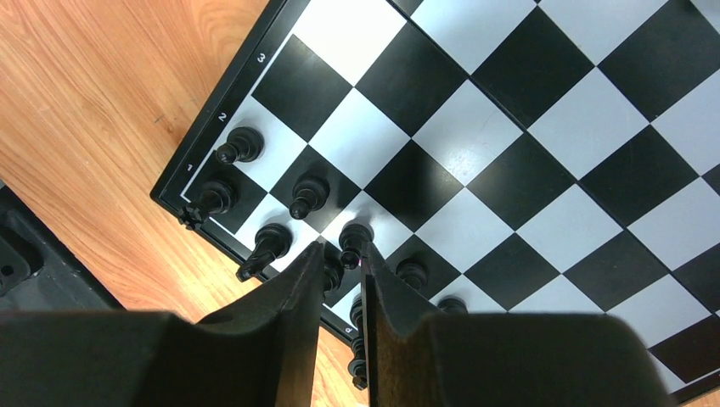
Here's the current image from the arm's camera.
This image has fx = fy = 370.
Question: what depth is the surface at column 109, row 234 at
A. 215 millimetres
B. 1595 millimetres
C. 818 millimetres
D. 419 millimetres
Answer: A. 215 millimetres

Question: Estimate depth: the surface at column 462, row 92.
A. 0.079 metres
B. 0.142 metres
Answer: B. 0.142 metres

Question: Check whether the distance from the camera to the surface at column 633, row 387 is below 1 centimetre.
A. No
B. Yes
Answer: A. No

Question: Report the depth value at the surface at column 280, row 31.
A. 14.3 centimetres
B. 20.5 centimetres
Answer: A. 14.3 centimetres

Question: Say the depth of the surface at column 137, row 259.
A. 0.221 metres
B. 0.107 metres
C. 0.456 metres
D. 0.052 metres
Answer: A. 0.221 metres

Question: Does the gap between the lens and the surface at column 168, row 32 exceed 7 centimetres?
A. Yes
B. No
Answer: A. Yes

